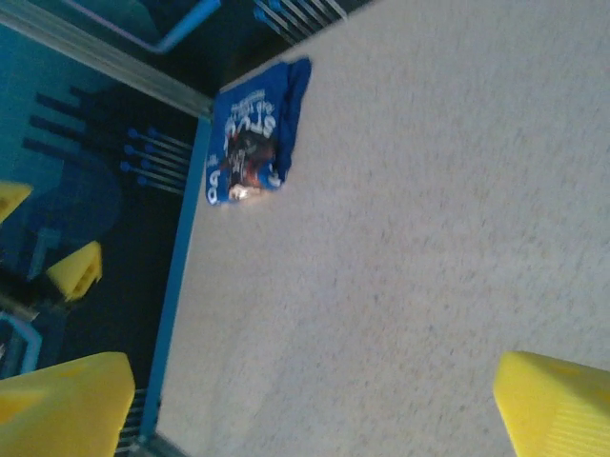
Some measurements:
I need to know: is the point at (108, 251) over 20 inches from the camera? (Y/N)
Y

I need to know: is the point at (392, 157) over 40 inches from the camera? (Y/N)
N

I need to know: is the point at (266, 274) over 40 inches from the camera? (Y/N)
N

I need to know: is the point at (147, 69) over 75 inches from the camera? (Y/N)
N

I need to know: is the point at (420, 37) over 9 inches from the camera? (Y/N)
Y

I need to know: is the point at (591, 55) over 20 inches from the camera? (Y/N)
N

